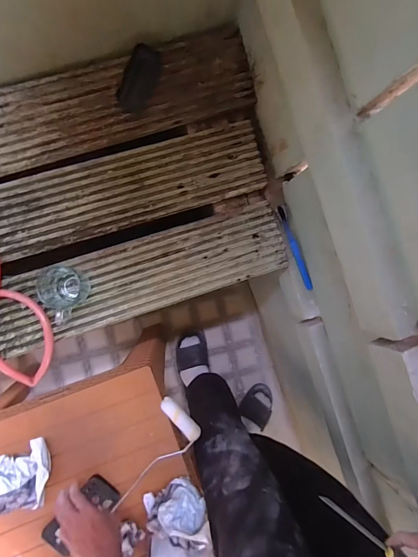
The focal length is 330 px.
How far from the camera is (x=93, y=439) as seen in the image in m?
0.73

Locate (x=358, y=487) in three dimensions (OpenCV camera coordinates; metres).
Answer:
(0.322, 0.450, 0.711)

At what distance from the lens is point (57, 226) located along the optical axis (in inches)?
24.72

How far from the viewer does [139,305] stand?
0.65 meters

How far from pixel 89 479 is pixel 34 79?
2.634 ft

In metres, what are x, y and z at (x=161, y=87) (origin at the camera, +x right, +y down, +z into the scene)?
(-0.087, -0.352, 0.608)

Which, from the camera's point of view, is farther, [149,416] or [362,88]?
[149,416]

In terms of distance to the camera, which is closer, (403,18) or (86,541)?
(403,18)

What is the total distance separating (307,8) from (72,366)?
114.6 centimetres

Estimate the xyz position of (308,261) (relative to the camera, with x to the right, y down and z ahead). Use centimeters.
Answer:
(20.4, -3.6, 68.0)

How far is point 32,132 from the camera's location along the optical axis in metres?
0.60

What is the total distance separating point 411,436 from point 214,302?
80.0cm

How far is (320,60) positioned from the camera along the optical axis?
402 millimetres

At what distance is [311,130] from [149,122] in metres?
0.32

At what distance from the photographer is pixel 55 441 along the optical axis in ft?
2.32

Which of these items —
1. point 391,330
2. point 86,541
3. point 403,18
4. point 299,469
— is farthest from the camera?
point 299,469

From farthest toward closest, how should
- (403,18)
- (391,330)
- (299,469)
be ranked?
(299,469)
(391,330)
(403,18)

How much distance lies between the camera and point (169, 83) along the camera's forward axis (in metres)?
0.61

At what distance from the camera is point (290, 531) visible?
532 millimetres

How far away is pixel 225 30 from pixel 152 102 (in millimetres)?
188

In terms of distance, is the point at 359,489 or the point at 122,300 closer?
the point at 122,300

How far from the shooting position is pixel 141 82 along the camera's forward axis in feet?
1.95

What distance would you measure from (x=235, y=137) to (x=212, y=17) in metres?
0.21
